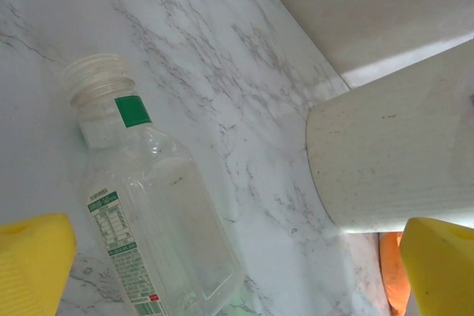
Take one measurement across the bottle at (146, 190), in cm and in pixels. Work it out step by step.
True size ≈ 6.6 cm
Edge pixels: (89, 216), (197, 169)
Size in the image = √((197 − 89)² + (216 − 169)²) = 118 px
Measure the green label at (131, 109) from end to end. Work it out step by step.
True size ≈ 1.8 cm
Edge pixels: (126, 96), (138, 124)
Size in the image = √((138 − 126)² + (124 − 96)²) = 30 px
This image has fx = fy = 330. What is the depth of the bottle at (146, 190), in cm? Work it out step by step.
Depth = focal length × true size ÷ size in the image = 330 × 6.6 ÷ 118 = 18.5 cm
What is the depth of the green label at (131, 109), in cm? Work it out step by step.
Depth = focal length × true size ÷ size in the image = 330 × 1.8 ÷ 30 = 19.8 cm
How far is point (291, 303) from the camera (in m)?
0.342
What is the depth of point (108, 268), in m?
0.198
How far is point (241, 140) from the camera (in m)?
0.353
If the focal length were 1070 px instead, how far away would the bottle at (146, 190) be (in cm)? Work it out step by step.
Depth = focal length × true size ÷ size in the image = 1070 × 6.6 ÷ 118 = 59.8 cm
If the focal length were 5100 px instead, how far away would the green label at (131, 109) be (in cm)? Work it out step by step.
Depth = focal length × true size ÷ size in the image = 5100 × 1.8 ÷ 30 = 306.0 cm
